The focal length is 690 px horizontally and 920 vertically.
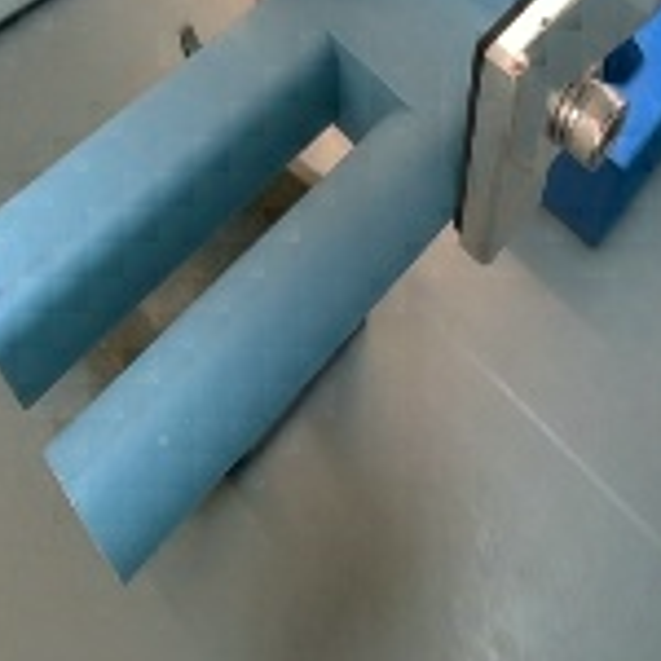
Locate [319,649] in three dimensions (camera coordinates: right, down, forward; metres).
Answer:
(-0.004, 0.096, 0.287)

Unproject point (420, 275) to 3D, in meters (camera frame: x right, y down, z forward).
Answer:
(0.047, -0.022, 0.356)

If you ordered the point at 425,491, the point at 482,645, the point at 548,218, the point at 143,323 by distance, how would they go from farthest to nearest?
the point at 548,218, the point at 143,323, the point at 425,491, the point at 482,645

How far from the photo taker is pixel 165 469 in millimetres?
110

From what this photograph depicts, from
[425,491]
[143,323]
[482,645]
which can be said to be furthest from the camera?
[143,323]

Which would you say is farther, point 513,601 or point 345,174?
point 513,601

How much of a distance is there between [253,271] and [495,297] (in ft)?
0.822

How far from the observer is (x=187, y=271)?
1.163ft

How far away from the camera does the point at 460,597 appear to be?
0.292 meters

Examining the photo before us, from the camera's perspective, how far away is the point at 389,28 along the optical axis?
13.8cm

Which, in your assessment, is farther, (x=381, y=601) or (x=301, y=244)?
(x=381, y=601)

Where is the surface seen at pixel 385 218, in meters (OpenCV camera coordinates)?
(0.010, -0.016, 0.125)

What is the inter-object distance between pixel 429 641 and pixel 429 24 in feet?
0.674

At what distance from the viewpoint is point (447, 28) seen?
13.7 centimetres

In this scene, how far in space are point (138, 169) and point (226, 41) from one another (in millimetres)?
29

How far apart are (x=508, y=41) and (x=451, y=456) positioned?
0.226m

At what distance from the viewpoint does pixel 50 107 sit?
1.365 ft

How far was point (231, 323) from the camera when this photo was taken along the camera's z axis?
0.115 metres

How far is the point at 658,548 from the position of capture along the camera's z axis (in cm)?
29.6

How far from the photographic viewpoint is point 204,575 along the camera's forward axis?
0.300 metres

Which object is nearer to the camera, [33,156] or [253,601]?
[253,601]

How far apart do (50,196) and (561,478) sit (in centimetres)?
25.1
